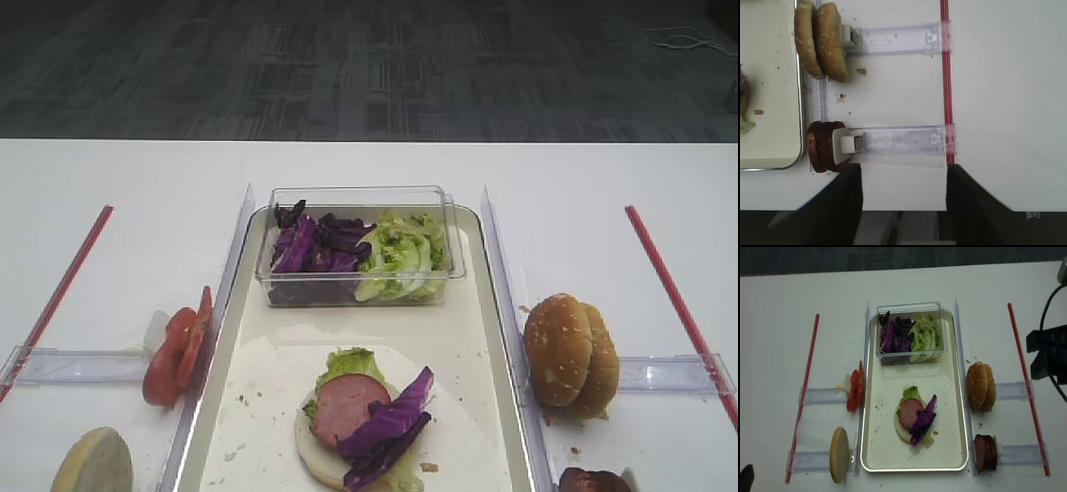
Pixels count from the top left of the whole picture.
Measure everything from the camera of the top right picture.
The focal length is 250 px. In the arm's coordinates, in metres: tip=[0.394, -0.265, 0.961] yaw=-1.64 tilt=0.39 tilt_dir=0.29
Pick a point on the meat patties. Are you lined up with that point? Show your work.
Meat patties: at (822, 147)
Where the gripper would land: (926, 138)
Offset right in the image ≈ -0.111 m
Offset up in the image ≈ -0.006 m
Image right, in the arm's axes = (cos(yaw), sin(yaw)) = (cos(-1.64), sin(-1.64)) = (-0.069, -0.998)
Image up, in the arm's axes = (-sin(yaw), cos(yaw)) = (0.998, -0.069)
Move = offset right × image right + offset up × image up = -0.111 × (-0.069, -0.998) + (-0.006) × (0.998, -0.069) = (0.002, 0.111) m
New position = tip + move = (0.394, -0.265) + (0.002, 0.111) = (0.396, -0.154) m
Distance to move = √(0.002² + 0.111²) = 0.111 m
Lined up (within 0.02 m)? 0.111 ≥ 0.02, so no
